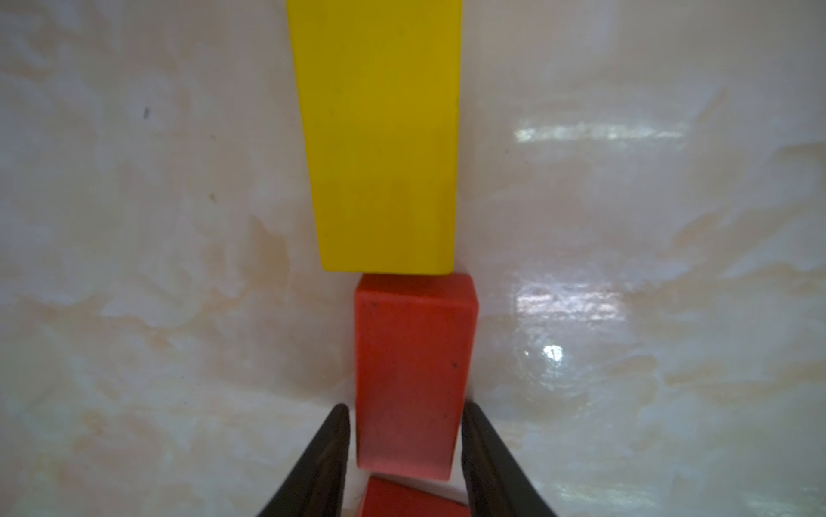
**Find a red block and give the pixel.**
(414,371)

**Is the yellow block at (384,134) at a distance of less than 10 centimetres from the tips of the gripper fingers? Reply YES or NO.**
YES

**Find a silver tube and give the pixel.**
I don't see any silver tube in this image.

